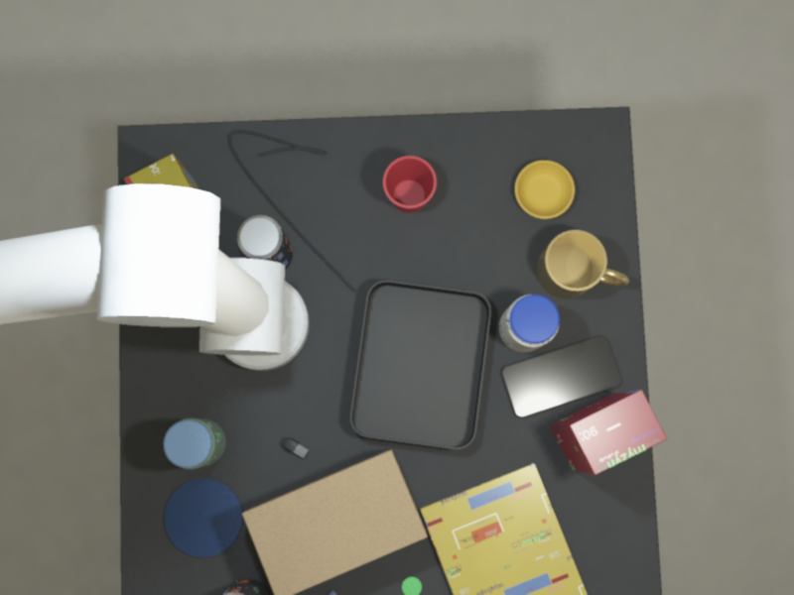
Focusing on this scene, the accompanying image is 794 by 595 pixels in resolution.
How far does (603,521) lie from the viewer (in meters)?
1.350

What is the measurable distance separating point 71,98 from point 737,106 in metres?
1.453

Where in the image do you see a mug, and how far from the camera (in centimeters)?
(575, 266), 138.5 centimeters

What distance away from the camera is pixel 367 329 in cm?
137.6

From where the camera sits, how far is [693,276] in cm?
228.8

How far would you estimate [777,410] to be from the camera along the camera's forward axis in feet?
7.395

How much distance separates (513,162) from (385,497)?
46.9 cm

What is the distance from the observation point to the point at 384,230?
139.5cm

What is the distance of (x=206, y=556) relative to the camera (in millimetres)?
1341

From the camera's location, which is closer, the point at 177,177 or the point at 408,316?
the point at 177,177

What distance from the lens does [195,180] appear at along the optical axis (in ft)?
4.602

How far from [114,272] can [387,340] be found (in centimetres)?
60.6

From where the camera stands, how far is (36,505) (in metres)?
2.231

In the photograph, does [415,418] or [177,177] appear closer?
[177,177]

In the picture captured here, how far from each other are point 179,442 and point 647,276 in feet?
4.323

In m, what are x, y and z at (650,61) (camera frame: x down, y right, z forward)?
(-0.516, 0.556, 2.345)

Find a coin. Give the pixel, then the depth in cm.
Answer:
[411, 586], 133.8 cm

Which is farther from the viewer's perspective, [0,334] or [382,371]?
[0,334]

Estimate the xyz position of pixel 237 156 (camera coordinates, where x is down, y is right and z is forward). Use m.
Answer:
(-0.186, -0.209, 1.404)
